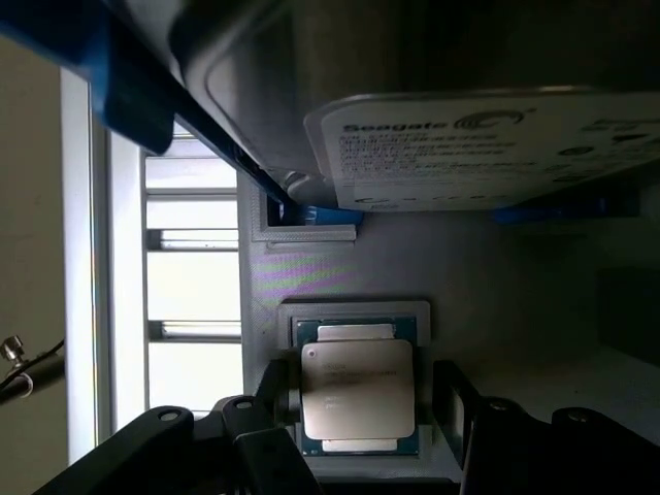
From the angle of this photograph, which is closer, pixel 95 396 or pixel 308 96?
pixel 308 96

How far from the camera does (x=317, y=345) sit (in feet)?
0.499

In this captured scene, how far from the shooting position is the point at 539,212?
0.147 m

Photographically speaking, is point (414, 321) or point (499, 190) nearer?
point (499, 190)

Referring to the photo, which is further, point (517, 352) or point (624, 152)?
point (517, 352)

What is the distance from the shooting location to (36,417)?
0.358m

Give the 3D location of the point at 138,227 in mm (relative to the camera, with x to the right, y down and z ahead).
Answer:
(-83, -11, 175)

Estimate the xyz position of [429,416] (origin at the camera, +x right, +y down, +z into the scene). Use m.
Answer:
(0.040, 0.066, 0.162)

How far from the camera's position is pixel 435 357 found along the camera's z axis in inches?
6.45

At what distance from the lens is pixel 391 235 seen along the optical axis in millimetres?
163

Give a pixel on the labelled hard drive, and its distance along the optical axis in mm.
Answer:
(486, 145), 61 mm

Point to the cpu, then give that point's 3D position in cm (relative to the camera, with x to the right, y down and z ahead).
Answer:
[358, 398], at (1.1, 5.5, 15.1)

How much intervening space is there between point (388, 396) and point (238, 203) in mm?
96

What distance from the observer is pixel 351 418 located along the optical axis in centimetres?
15.1

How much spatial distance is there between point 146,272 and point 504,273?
15.1 cm

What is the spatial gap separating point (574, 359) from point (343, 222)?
4.24 inches

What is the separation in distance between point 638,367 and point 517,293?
0.185ft

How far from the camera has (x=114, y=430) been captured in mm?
179

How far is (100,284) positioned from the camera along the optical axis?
17.7cm
